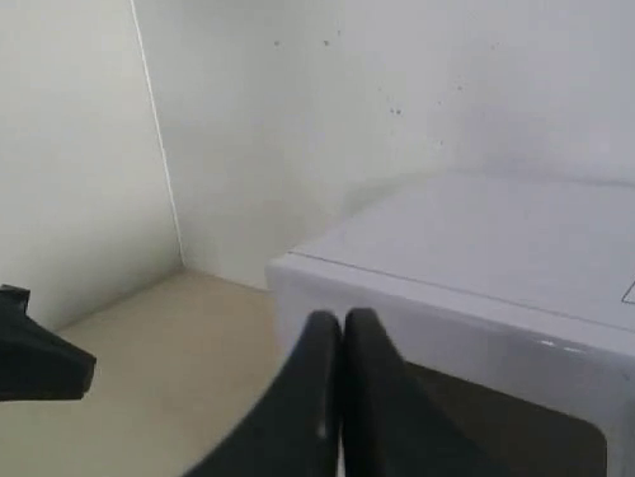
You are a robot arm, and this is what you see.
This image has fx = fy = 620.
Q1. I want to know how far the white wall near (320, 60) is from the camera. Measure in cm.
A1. Approximately 87.0 centimeters.

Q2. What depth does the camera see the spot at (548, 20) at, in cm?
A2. Somewhere near 63.5 centimeters.

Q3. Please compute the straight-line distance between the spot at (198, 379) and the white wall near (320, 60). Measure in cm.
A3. I get 47.5 centimeters.

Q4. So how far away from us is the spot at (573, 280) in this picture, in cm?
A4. Its depth is about 44.6 centimeters.

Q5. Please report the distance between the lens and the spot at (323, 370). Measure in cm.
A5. It's 9.3 centimeters away.

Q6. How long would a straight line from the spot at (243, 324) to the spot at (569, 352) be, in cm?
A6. Roughly 71.1 centimeters.

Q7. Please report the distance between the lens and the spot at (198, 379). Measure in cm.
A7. Close to 89.3 centimeters.

